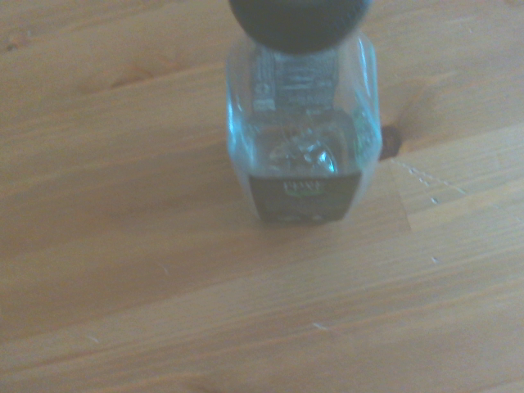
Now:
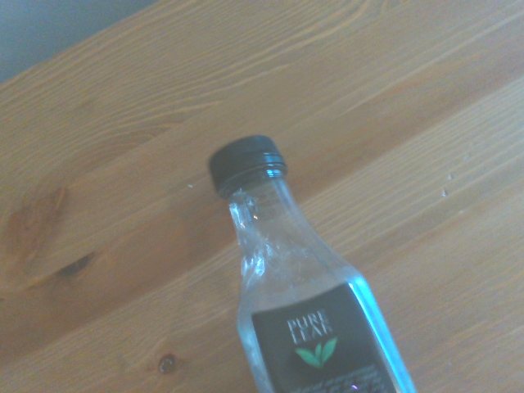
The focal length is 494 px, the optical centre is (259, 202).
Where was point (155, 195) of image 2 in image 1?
out of view
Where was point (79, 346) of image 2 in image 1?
out of view
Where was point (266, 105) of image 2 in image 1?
out of view
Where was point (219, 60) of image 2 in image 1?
out of view
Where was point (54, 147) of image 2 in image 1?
out of view
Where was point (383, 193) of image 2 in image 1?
out of view
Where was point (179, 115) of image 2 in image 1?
out of view
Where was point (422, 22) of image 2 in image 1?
out of view
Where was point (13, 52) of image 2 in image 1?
out of view
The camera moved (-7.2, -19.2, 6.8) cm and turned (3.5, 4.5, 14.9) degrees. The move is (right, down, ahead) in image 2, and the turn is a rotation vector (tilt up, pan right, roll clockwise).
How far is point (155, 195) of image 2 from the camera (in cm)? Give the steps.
Same point in image 1: out of view, so can't triangulate
Depth ≈ 30.3 cm
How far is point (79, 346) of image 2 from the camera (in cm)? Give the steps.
Same point in image 1: out of view, so can't triangulate
Depth ≈ 28.3 cm
